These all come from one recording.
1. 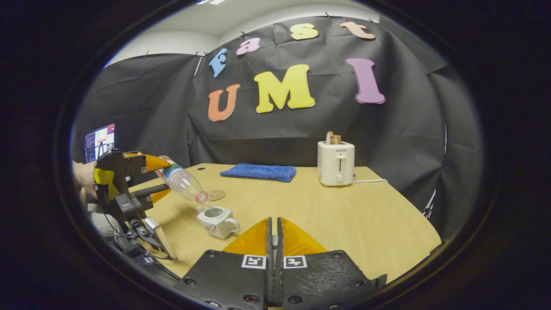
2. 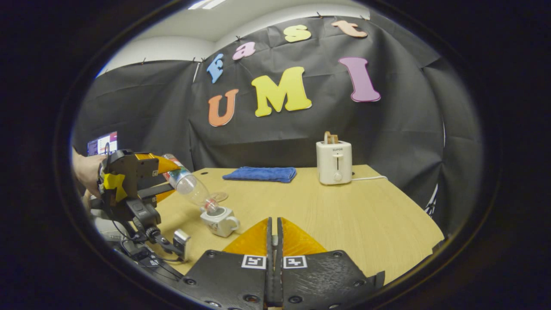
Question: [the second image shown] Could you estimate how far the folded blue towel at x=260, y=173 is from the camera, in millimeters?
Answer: I'd say 638 millimeters.

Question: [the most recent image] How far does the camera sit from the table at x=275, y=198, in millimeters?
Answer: 425 millimeters or so.

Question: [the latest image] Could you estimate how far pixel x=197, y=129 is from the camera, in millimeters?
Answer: Estimated at 1026 millimeters.

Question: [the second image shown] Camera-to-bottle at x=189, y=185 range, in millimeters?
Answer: The depth is 224 millimeters.

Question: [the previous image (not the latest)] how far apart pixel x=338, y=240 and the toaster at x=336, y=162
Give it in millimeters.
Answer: About 292 millimeters.

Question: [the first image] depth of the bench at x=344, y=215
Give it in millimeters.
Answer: Somewhere near 279 millimeters.

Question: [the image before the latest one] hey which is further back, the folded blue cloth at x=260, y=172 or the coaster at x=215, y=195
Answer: I think the folded blue cloth.

